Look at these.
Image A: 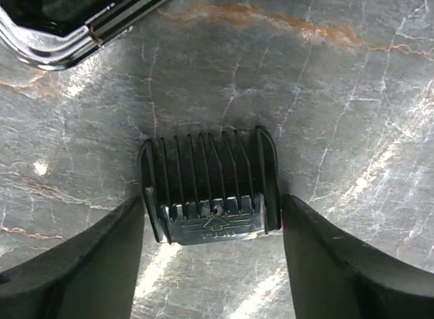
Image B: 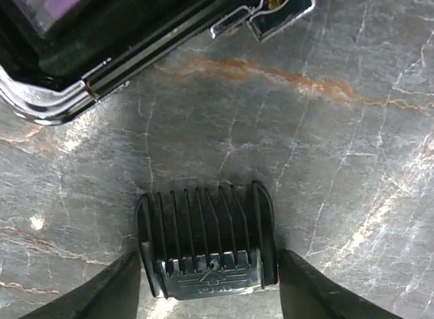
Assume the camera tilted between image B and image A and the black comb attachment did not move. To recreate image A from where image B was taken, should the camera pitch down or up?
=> down
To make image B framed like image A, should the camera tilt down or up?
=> down
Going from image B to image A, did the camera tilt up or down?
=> down
